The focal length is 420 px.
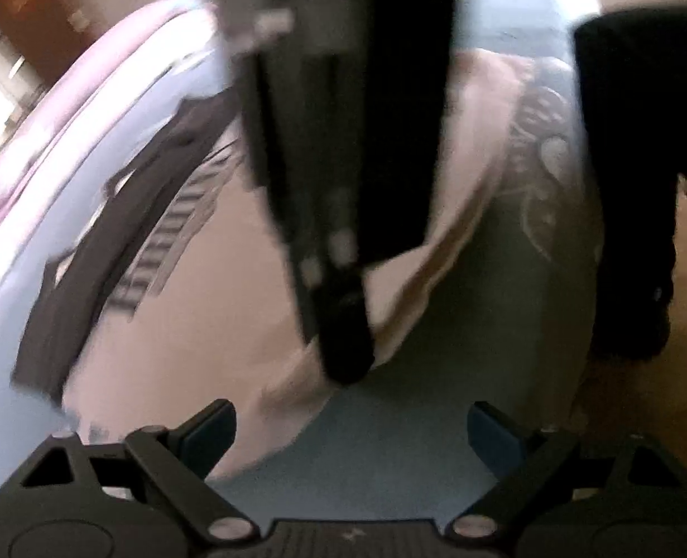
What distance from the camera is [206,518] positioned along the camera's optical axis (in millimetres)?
61

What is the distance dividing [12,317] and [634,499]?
79.4cm

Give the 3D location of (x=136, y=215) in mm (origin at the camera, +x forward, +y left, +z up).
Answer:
(446, 244, 78)

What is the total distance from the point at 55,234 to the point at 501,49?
30.10 inches

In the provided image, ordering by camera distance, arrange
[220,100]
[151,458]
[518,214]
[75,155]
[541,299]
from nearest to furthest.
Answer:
[151,458]
[541,299]
[518,214]
[220,100]
[75,155]

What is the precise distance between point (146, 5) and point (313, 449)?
123.7 centimetres

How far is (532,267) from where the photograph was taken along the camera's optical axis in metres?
0.212

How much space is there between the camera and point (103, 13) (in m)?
1.794

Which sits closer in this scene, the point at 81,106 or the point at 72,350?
the point at 72,350

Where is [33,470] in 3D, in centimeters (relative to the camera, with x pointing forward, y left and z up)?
(6.5, 6.9, -4.0)

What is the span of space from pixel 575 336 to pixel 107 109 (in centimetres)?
107.2

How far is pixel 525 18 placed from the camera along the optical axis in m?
0.388

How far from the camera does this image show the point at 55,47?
1990 mm

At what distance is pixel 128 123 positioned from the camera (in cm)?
80.5

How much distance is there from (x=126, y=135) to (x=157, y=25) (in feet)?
1.458

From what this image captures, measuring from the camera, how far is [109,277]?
39.9cm

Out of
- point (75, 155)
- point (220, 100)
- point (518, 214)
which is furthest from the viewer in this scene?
point (75, 155)

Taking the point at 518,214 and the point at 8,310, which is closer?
the point at 518,214

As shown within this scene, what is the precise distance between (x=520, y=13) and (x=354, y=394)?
0.477m

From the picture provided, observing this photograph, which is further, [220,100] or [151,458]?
[220,100]

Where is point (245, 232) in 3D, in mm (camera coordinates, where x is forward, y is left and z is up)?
(339, 82, 39)

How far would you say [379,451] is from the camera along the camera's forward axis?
0.620 ft

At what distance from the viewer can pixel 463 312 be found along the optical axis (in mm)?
214
